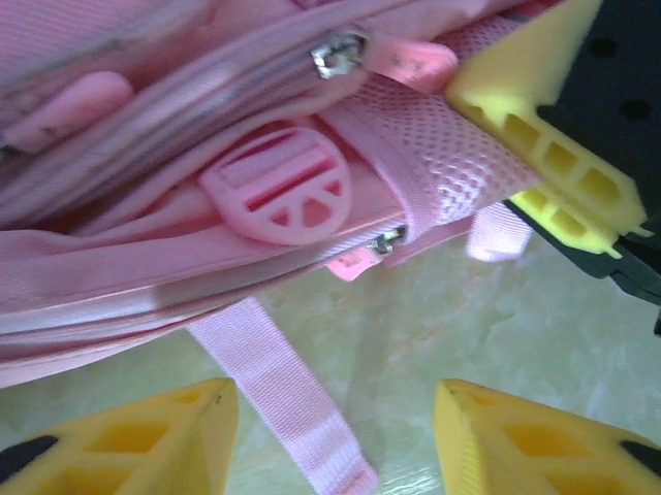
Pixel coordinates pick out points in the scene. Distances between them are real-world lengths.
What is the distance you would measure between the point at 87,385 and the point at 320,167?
13.9 cm

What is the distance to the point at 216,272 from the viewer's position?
0.10m

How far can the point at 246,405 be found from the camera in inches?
7.15

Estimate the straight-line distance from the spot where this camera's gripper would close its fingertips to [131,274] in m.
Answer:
0.05

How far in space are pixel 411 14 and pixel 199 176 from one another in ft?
0.24

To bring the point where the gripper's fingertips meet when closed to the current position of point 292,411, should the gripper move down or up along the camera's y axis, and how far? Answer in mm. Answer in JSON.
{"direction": "down", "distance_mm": 46}

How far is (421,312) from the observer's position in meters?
0.21

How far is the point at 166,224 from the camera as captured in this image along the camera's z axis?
0.11m

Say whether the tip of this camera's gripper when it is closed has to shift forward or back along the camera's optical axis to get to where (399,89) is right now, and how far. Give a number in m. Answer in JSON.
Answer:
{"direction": "forward", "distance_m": 0.026}

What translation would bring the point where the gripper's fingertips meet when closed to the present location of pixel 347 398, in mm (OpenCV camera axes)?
(7, 43, 99)

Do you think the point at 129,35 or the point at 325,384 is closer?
the point at 129,35

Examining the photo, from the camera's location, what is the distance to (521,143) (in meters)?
0.10

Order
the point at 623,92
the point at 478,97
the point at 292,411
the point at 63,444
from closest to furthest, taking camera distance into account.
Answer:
1. the point at 63,444
2. the point at 623,92
3. the point at 478,97
4. the point at 292,411

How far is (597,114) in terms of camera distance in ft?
0.28

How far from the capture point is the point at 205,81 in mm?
103

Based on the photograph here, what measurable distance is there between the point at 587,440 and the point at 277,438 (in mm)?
147

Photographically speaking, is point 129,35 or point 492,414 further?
point 129,35

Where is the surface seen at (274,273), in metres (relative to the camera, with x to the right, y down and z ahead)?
(-0.015, 0.007, 0.110)

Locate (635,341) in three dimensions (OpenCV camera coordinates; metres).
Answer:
(0.189, 0.059, 0.249)

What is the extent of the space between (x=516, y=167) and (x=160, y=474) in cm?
10.3

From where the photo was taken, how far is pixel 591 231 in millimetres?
104

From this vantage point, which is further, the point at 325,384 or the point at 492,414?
the point at 325,384

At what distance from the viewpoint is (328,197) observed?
4.09 inches

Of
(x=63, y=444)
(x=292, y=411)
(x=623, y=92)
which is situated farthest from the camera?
(x=292, y=411)

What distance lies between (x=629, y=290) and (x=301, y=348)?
5.17 inches

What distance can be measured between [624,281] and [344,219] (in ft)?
0.26

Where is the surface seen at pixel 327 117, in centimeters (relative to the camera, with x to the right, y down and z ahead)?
(-0.1, -3.7, 11.6)
